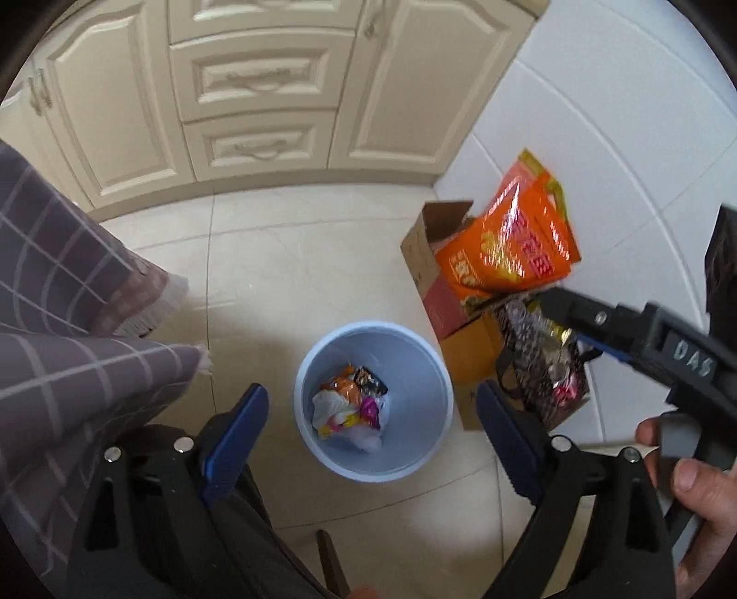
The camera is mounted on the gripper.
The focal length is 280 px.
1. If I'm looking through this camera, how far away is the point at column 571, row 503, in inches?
around 1.7in
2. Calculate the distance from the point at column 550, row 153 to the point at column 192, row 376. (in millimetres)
around 750mm
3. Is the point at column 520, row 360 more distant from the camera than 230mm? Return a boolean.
true
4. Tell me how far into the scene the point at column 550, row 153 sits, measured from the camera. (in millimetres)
around 487mm
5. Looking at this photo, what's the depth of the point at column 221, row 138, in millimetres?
around 566mm
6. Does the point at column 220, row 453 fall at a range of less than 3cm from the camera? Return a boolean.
false
